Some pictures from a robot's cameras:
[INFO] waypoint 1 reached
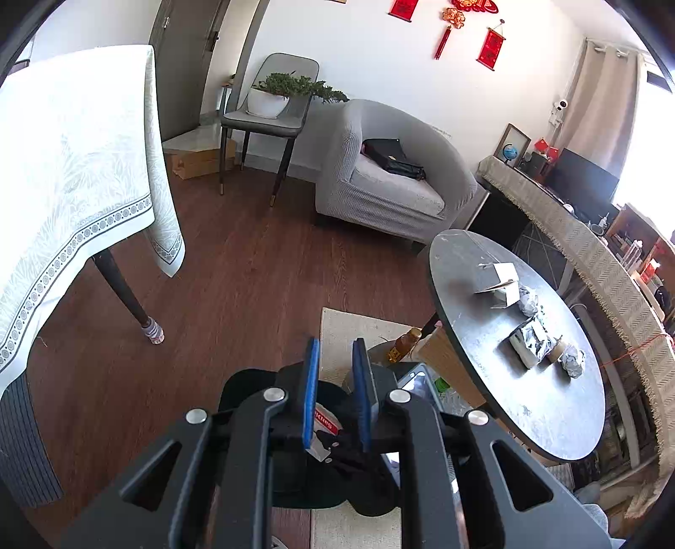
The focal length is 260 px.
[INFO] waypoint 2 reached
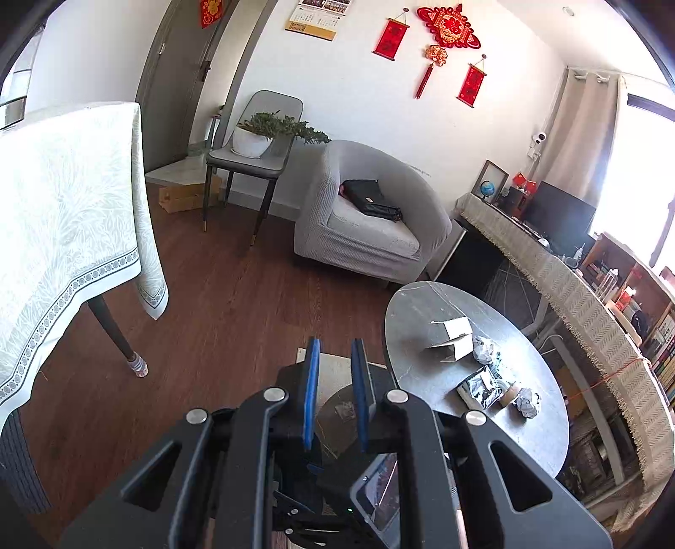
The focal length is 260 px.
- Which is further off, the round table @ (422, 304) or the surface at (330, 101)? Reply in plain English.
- It would be the surface at (330, 101).
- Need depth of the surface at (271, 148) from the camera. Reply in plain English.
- It's 138.2 centimeters away.
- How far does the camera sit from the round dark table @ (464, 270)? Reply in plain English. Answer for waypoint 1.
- 35.6 centimeters or so.
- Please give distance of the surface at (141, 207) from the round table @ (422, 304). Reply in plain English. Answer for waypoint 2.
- Around 53.5 centimeters.
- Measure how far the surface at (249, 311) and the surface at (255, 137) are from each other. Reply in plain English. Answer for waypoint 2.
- I get 86.5 centimeters.
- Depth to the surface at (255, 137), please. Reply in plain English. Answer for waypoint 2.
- Looks like 113.2 centimeters.
